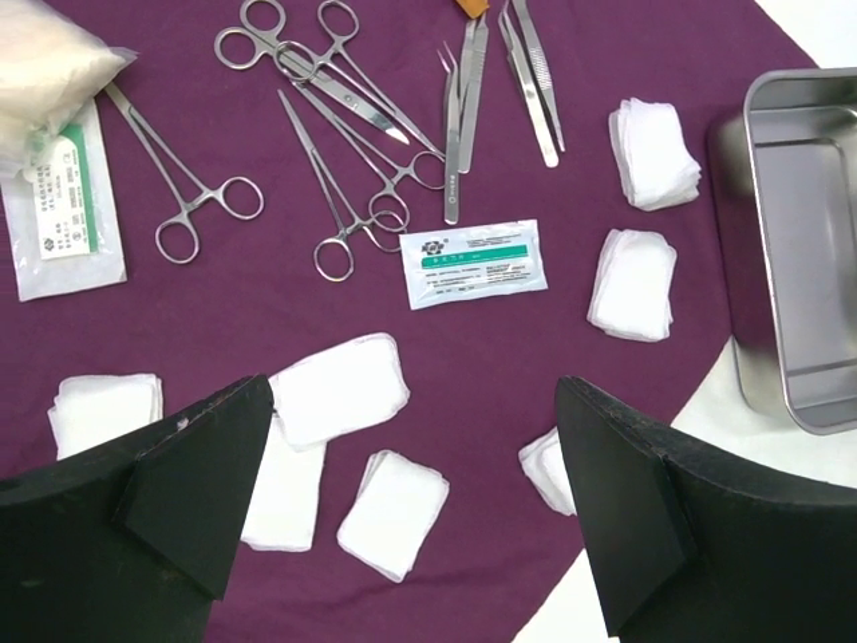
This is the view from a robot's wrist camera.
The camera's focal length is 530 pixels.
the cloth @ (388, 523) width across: 5.0 cm
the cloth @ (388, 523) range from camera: 32.4 cm
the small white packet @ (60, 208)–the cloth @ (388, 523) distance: 27.1 cm
